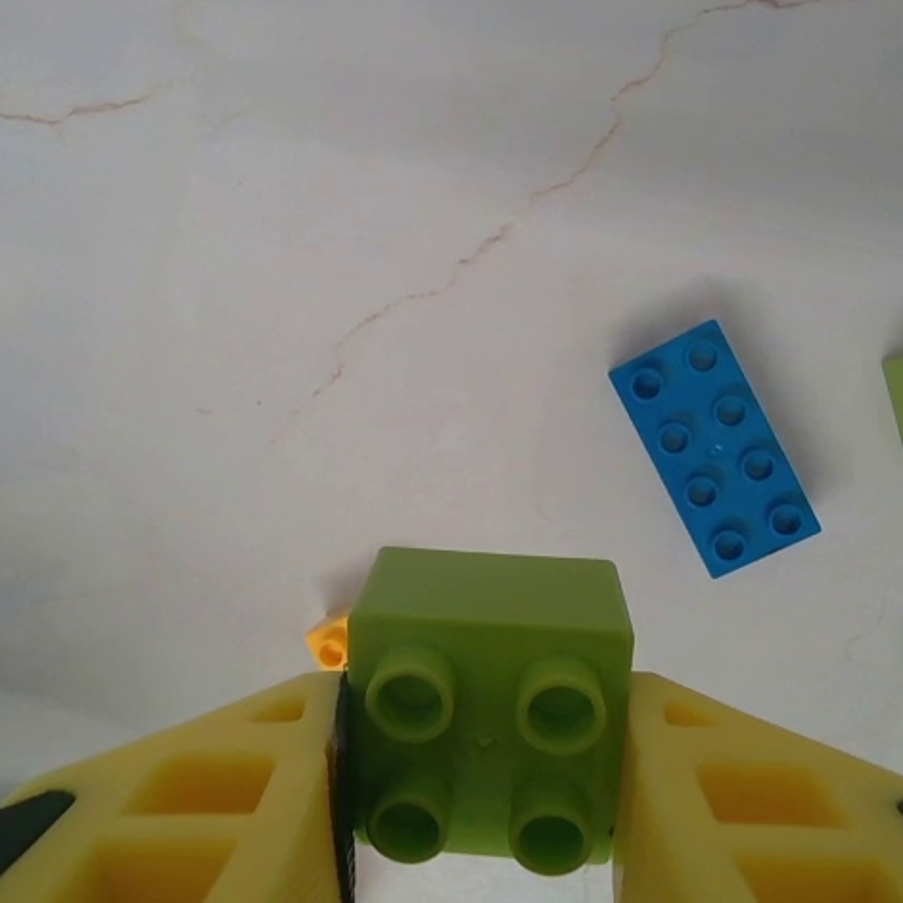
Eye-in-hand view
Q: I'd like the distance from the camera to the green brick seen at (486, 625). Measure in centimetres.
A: 8.2 cm
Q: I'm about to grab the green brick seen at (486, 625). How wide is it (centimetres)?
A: 3.0 cm
